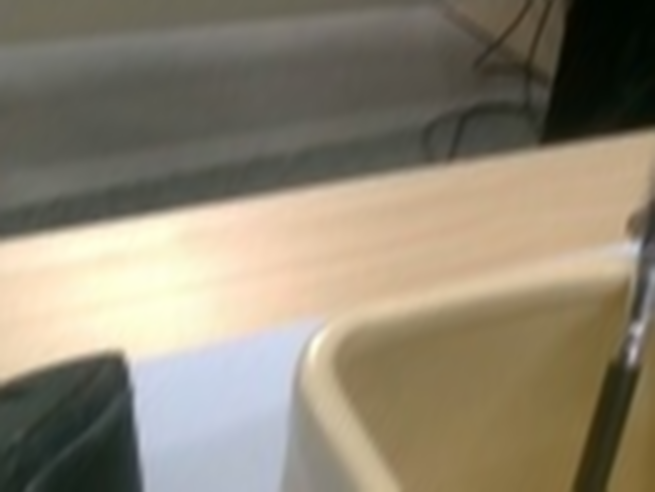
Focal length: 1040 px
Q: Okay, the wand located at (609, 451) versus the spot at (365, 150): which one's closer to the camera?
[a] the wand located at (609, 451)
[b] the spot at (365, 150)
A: [a] the wand located at (609, 451)
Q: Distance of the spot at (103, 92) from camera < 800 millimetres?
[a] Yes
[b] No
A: [b] No
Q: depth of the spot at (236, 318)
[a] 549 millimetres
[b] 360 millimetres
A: [b] 360 millimetres
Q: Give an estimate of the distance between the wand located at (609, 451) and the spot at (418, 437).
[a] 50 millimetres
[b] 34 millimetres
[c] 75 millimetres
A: [b] 34 millimetres
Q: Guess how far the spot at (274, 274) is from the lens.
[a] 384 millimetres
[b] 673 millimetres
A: [a] 384 millimetres
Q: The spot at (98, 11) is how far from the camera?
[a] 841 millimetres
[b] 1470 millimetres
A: [b] 1470 millimetres
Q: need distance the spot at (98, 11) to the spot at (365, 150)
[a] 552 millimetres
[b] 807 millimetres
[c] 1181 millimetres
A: [a] 552 millimetres
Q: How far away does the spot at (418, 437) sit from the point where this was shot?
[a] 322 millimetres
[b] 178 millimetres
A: [b] 178 millimetres
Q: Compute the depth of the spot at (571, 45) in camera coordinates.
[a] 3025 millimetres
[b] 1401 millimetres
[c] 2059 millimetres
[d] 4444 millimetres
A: [b] 1401 millimetres
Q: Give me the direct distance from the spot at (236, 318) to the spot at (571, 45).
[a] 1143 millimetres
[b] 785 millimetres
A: [a] 1143 millimetres
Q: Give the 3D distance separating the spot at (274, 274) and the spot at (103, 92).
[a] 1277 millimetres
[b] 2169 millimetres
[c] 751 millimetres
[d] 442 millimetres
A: [a] 1277 millimetres
